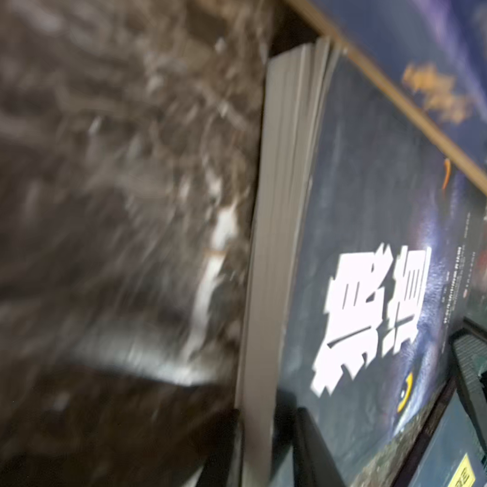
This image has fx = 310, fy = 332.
- Teleop question: on the wrist feed, do I drive up or down to aim at the yellow label at (462, 480)?
= down
- Compute the distance along the gripper's forward axis from the finger tips to the yellow label at (462, 480). Measure in inches. Roughly is fine.
= 5
- How much space is there between your fingertips and the labelled navy book at (367, 215) in inches? Roughly is fine.
= 3
- how far sideways is the yellow label at (462, 480) from the tool tip
Measure in inches. Roughly is fine.
= 8 to the right
